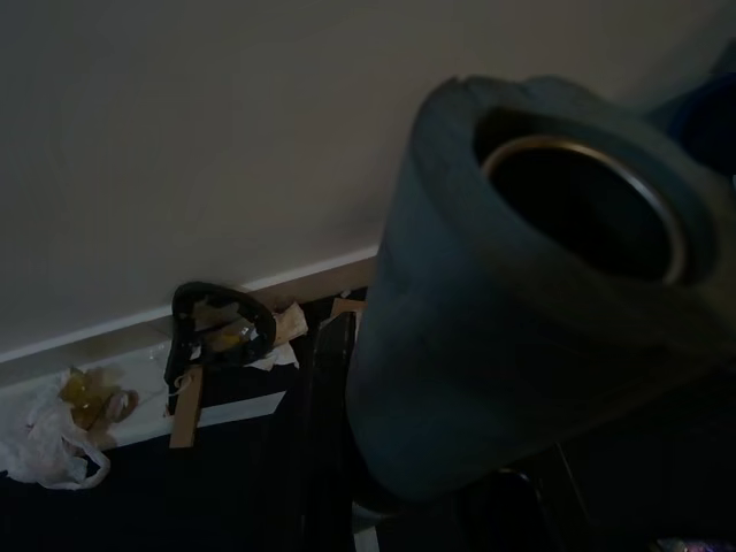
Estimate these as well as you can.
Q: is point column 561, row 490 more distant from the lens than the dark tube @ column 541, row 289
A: yep
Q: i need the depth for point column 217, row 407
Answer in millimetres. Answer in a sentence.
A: Point column 217, row 407 appears at a camera distance of 675 millimetres.
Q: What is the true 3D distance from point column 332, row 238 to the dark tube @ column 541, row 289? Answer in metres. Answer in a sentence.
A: Measured point to point, point column 332, row 238 and the dark tube @ column 541, row 289 are 0.58 metres apart.
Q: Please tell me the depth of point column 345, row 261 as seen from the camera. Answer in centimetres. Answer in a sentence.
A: From the lens, point column 345, row 261 is about 66 centimetres away.
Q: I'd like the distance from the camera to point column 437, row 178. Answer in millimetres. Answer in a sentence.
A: Point column 437, row 178 has a depth from the camera of 50 millimetres.
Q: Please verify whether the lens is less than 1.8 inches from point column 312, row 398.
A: nope
